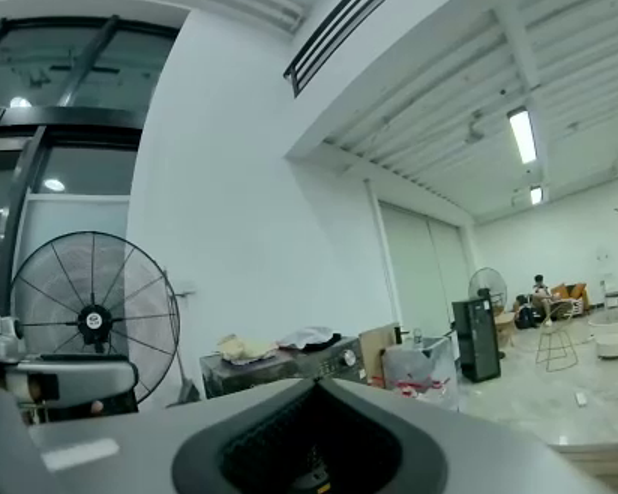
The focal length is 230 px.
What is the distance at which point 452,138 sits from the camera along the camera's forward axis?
2.222 metres

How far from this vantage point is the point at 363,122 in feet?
6.585

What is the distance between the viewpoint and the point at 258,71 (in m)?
2.178

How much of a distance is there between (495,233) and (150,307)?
6.262 meters

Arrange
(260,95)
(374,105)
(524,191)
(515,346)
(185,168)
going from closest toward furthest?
(185,168) → (374,105) → (260,95) → (515,346) → (524,191)

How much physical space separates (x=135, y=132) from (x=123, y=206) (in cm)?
63.2

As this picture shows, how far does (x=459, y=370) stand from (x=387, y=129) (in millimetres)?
3136

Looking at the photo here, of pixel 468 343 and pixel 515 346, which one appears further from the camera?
pixel 515 346

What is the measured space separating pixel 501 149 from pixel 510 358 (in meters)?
2.899

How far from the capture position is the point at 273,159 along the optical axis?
1.923 m

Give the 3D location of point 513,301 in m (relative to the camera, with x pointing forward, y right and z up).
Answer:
(3.899, 4.600, -1.109)

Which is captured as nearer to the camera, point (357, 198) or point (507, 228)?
point (357, 198)

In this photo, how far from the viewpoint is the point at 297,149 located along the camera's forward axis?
1953 mm

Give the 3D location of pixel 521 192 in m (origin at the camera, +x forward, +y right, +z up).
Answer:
(3.526, 4.264, 1.216)

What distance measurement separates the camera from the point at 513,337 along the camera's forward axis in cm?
308.0

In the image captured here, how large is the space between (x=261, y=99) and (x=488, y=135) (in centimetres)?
254.1

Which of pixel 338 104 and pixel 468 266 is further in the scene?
pixel 468 266

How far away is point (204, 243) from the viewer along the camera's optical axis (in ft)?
4.540

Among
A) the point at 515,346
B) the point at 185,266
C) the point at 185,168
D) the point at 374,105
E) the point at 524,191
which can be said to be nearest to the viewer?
the point at 185,266

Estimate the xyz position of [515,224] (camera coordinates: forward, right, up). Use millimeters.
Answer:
(4079, 4686, 634)

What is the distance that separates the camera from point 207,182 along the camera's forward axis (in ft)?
4.979

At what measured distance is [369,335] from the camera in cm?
192.2

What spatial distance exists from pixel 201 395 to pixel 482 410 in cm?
232.7
